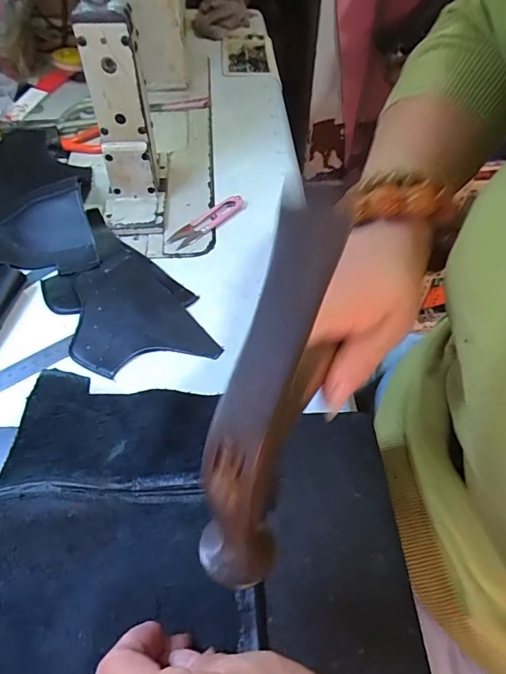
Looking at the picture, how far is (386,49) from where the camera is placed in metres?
1.19

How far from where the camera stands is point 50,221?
0.45 meters

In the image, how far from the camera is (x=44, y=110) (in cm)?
62.6

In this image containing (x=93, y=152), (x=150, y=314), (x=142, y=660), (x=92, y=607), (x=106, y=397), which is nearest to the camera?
(x=142, y=660)

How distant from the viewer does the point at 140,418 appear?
293 mm

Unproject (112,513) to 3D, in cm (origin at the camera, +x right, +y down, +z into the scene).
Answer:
(-8.2, 10.2, 25.7)

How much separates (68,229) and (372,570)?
0.40 metres

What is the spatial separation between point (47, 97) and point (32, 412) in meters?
0.55

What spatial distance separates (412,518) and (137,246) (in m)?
0.36

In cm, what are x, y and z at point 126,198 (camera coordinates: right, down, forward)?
(-13.9, -15.2, 48.4)

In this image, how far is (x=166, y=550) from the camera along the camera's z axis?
0.819 feet

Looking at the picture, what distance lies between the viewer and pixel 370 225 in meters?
0.24

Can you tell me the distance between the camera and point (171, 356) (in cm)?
37.5

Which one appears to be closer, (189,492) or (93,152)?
(189,492)

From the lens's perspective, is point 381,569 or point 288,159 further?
point 288,159

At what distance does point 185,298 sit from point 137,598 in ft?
0.82

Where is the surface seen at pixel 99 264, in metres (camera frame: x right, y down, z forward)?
(-0.148, -0.070, 0.426)

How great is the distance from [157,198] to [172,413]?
28.8cm

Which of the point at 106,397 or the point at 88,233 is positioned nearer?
the point at 106,397

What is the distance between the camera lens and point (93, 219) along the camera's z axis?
443mm

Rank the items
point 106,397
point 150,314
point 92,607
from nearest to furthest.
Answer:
point 92,607, point 106,397, point 150,314

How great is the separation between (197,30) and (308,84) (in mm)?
535

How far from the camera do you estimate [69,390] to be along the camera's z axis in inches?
12.47
